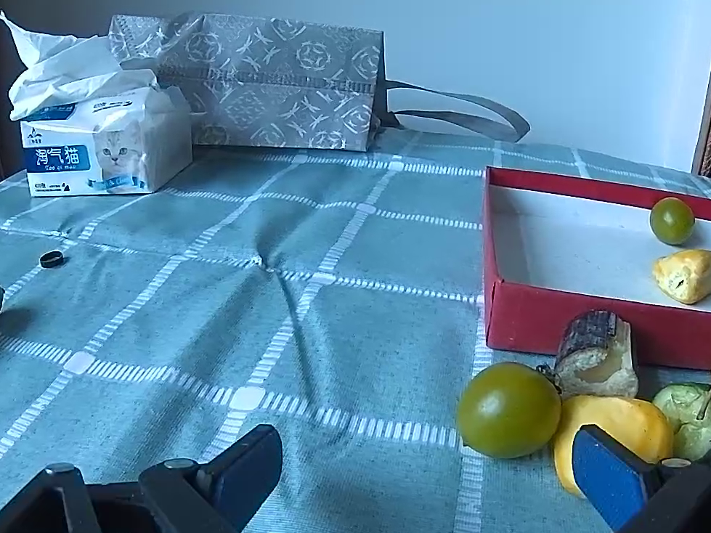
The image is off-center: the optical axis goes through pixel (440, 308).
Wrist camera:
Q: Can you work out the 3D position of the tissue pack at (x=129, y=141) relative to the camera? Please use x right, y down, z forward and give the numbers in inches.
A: (-8.9, -4.8, 14.0)
